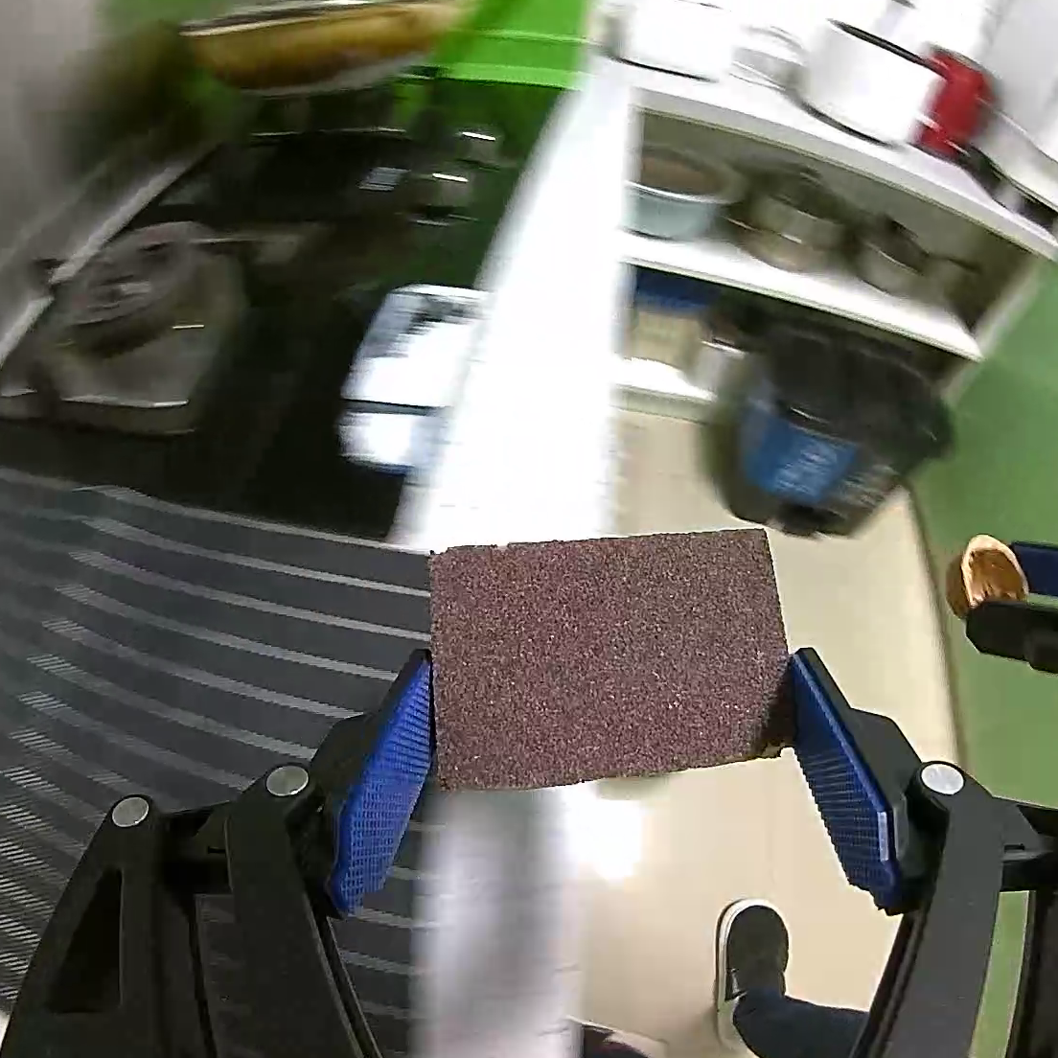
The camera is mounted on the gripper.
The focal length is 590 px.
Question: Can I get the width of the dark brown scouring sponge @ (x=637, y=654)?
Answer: 4.6 centimetres

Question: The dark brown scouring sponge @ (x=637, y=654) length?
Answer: 6.8 centimetres

